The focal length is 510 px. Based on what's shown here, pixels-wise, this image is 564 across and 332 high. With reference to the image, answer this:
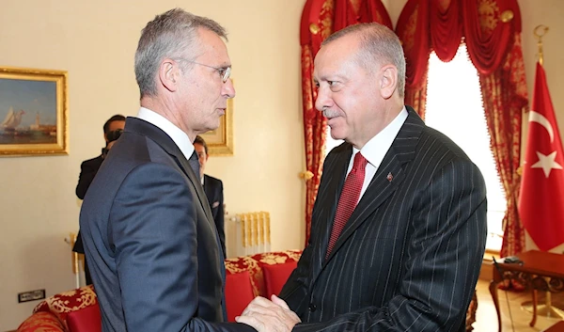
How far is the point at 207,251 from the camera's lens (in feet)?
4.49

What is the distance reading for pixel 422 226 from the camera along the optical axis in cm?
152

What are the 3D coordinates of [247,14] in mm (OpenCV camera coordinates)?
(-417, -1839, 6184)

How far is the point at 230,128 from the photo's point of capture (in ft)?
19.7

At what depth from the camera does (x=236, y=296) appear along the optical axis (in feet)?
10.7

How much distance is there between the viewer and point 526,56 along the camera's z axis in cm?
614

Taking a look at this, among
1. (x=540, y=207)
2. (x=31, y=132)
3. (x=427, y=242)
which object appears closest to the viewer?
(x=427, y=242)

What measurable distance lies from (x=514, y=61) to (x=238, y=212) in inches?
148

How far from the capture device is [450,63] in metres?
7.04

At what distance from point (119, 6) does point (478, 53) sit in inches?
170

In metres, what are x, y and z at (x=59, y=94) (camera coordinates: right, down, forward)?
(-2.08, -0.67, 4.77)

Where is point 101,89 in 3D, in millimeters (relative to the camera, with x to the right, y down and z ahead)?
(-1790, -757, 5059)

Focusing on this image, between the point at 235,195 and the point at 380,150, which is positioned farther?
the point at 235,195

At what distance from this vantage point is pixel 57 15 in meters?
4.76

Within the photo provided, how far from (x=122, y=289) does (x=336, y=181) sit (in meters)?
1.05

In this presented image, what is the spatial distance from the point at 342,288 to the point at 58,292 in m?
3.97

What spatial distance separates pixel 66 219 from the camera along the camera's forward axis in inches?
191

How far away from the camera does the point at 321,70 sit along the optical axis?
1886 mm

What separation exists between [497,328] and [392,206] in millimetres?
3976

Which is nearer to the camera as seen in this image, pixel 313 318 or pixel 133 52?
pixel 313 318

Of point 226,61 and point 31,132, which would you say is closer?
point 226,61

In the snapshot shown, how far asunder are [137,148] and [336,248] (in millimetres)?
748

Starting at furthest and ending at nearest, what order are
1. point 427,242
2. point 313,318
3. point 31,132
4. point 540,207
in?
point 540,207, point 31,132, point 313,318, point 427,242
